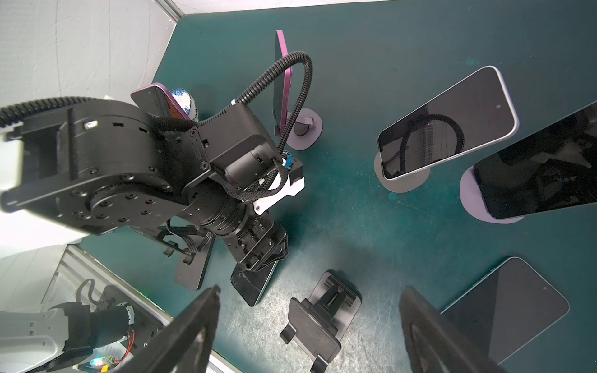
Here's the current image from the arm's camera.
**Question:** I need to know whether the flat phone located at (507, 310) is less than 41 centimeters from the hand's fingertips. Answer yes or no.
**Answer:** yes

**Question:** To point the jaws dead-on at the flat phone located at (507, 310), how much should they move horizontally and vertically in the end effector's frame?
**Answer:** 25.7 centimeters right, 17.0 centimeters down

